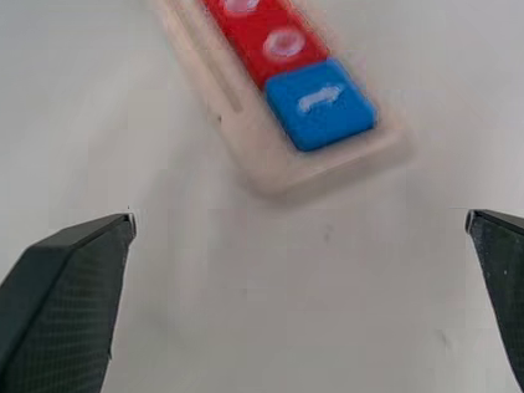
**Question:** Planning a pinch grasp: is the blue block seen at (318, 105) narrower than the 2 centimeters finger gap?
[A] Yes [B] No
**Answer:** B

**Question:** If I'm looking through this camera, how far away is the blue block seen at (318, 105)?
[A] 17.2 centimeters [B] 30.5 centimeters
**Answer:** A

